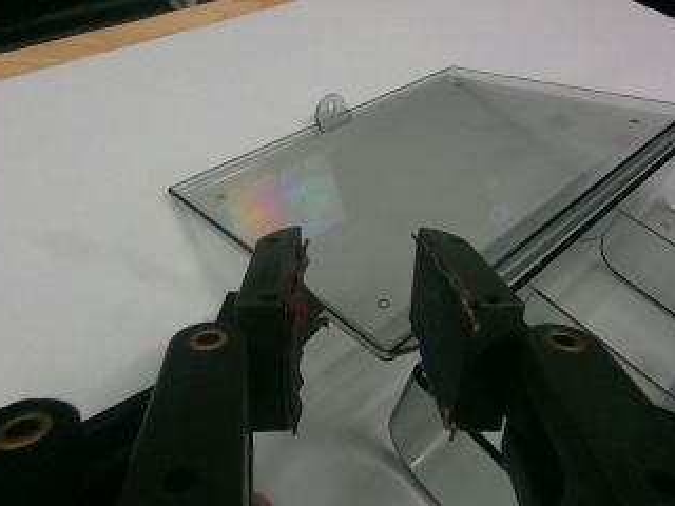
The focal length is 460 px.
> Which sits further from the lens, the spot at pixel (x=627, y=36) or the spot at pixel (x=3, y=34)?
the spot at pixel (x=3, y=34)
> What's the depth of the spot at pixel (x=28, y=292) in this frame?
153 mm
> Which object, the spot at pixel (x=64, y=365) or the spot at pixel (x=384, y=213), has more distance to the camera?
the spot at pixel (x=384, y=213)
